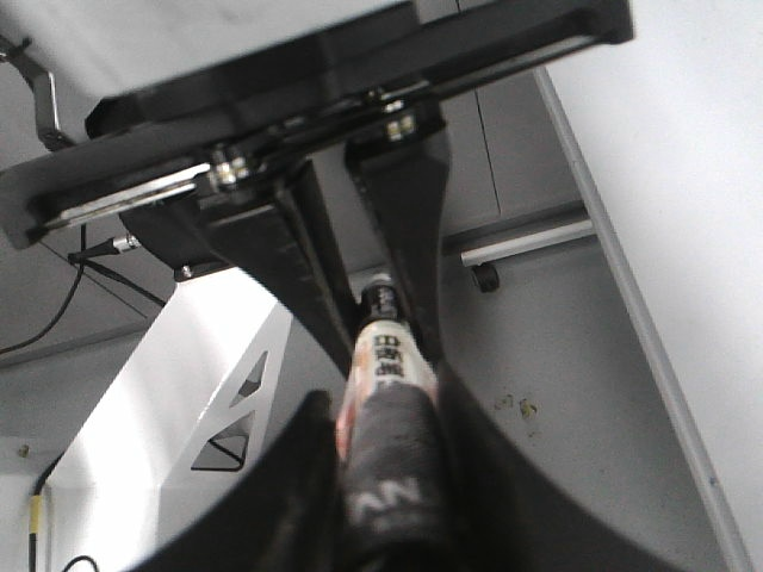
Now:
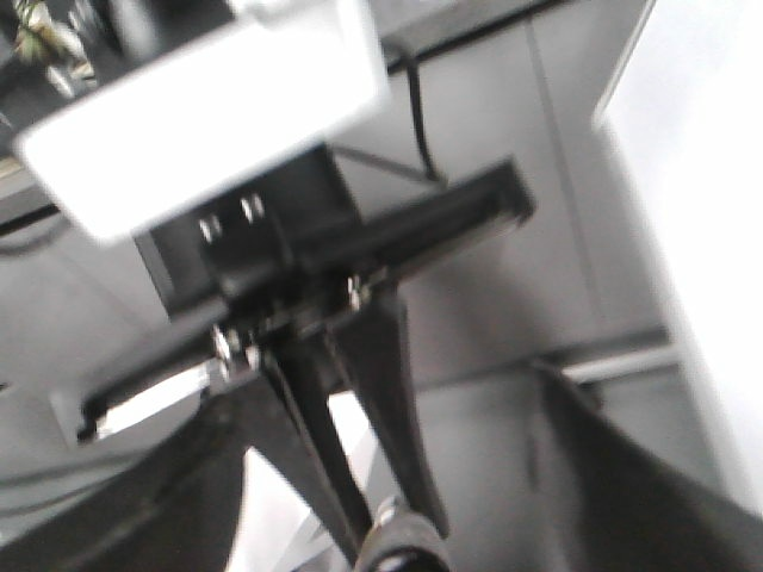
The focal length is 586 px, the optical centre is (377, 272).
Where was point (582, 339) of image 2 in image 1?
[480, 224]
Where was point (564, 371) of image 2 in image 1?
[461, 255]
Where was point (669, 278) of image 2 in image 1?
[576, 141]
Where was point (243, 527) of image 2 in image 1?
[151, 407]
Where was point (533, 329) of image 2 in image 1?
hidden
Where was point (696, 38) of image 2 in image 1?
out of view
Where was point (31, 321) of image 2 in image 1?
out of view
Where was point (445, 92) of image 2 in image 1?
out of view
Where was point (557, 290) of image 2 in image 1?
[459, 175]
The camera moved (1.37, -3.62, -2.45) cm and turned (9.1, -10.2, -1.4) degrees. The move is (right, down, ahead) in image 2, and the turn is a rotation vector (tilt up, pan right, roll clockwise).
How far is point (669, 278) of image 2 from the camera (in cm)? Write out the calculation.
Match in image 1: (576, 141)
Lens distortion: small
Corrected for the turn = (576, 141) rotated by (-9.1, 10.2, 1.4) degrees = (697, 236)
Disparity in y = 236 − 278 = -42 px
Pixels from centre = 236 − 272 = -36 px
Depth = (focal length × move down − pixels from centre × move ahead) / disparity = (586 × (-3.62) − (-36) × (-2.45)) / (-42) = (-2121.32 − 88.2) / (-42) = -2209.52 / (-42) = 52.6 cm
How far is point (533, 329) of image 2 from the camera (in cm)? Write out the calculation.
Match in image 1: hidden, so can't triangulate
Depth by eye ≈ 118.6 cm
